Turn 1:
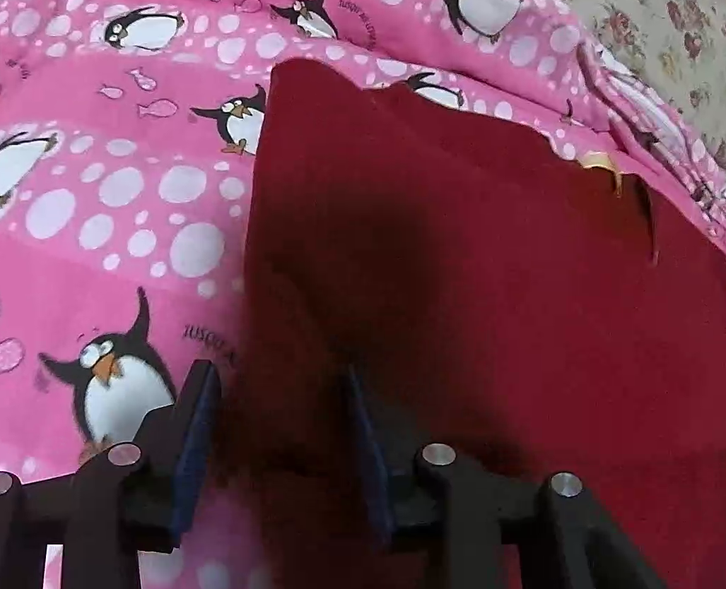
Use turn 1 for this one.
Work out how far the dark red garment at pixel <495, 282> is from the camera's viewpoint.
15.9 cm
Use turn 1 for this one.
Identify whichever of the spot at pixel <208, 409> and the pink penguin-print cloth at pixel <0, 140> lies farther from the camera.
the pink penguin-print cloth at pixel <0, 140>
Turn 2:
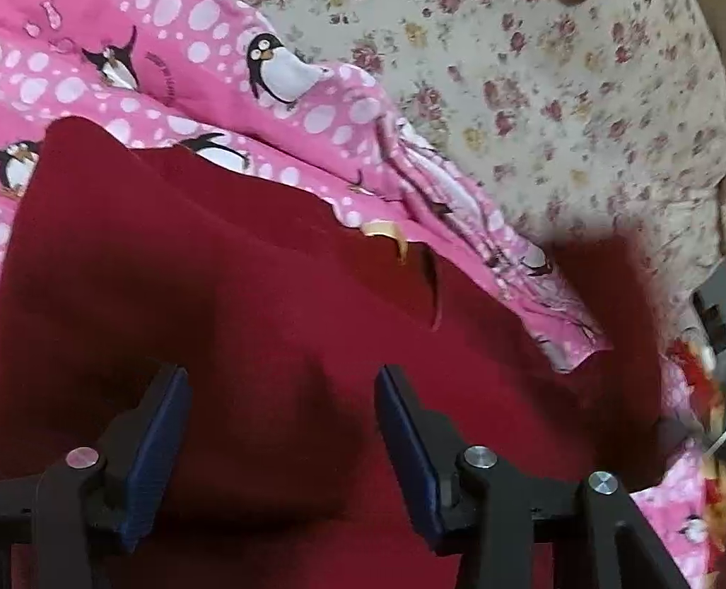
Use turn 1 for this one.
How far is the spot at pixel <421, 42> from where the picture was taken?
24.7 cm
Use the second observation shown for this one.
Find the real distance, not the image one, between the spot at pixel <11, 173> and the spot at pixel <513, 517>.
22.1 cm
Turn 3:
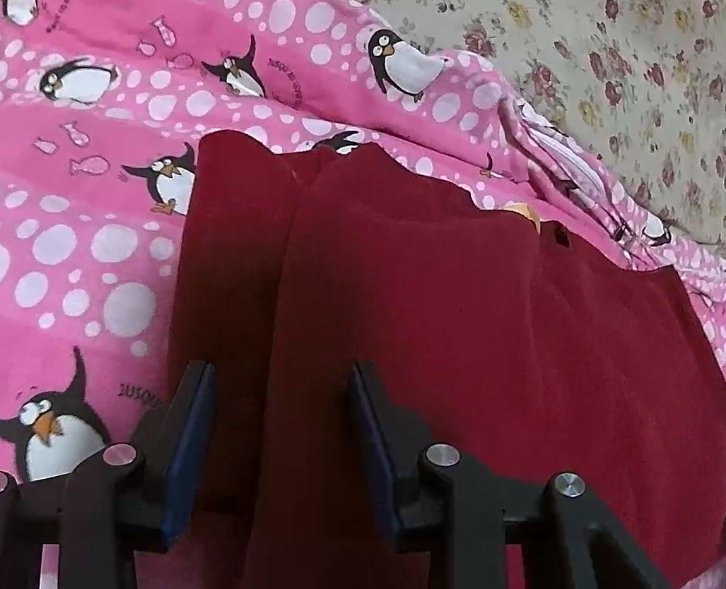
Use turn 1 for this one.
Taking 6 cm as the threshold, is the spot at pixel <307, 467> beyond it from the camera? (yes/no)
yes
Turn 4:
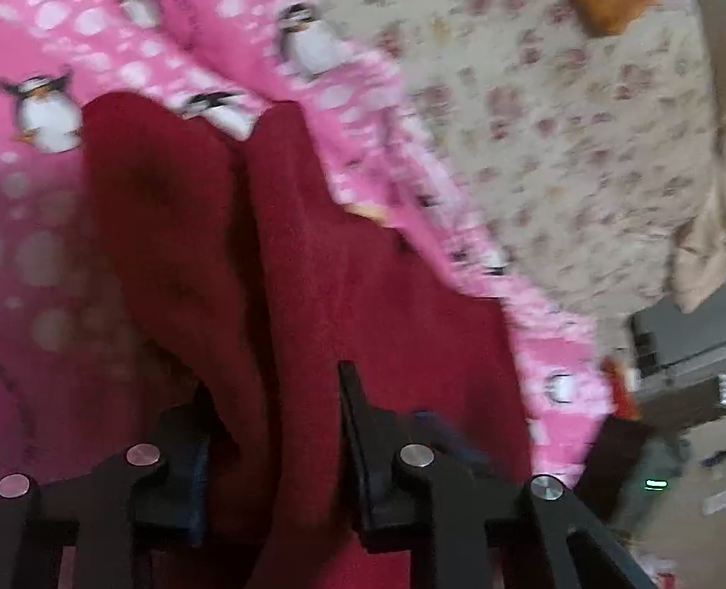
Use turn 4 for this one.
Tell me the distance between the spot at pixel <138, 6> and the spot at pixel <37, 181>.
15.5 cm
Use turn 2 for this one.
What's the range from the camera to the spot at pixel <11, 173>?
14.3 cm
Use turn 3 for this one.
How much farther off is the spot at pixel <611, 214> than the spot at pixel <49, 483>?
28.7 cm
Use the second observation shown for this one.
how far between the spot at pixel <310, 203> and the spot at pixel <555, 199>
30.0 cm
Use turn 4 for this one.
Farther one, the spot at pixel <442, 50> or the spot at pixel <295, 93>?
the spot at pixel <442, 50>
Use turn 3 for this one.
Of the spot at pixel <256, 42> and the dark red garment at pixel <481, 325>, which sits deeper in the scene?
the spot at pixel <256, 42>
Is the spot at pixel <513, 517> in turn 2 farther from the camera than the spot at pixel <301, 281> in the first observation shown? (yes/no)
no
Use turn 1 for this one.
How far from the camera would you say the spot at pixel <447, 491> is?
7.4 cm
